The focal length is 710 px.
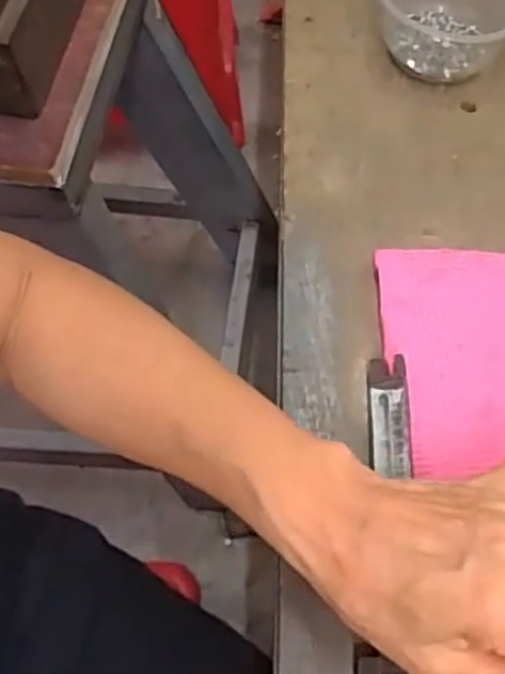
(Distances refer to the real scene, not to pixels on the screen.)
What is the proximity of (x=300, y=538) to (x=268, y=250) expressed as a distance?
85.1 centimetres

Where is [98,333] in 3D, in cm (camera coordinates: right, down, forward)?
(-7.3, -0.5, 36.7)

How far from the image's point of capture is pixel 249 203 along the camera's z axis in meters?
1.057

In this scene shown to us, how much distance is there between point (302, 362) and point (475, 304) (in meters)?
0.108

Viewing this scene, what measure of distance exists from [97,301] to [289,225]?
0.452 feet

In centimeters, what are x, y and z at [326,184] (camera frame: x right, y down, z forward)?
(5.0, -10.5, 46.8)

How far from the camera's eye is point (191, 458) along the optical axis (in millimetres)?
342

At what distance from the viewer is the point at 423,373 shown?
40.2cm

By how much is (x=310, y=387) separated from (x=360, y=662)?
134 mm

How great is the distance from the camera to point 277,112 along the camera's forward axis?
1.504 meters

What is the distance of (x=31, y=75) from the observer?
1.671 ft

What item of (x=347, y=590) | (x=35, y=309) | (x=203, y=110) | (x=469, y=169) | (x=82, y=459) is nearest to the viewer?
(x=347, y=590)

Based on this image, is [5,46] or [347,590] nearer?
[347,590]

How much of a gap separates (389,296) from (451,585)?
0.177 m

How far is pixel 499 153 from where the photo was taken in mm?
476

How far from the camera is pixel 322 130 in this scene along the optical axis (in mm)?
489

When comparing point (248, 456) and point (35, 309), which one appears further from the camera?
point (35, 309)

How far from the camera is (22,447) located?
0.965 metres

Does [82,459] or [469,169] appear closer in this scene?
[469,169]

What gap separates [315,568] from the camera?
31.2 centimetres

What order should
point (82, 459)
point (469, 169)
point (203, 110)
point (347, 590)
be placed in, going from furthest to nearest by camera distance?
point (82, 459), point (203, 110), point (469, 169), point (347, 590)

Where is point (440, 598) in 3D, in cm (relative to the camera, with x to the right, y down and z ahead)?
(7.4, 9.7, 28.8)

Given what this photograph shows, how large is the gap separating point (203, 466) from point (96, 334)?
84mm
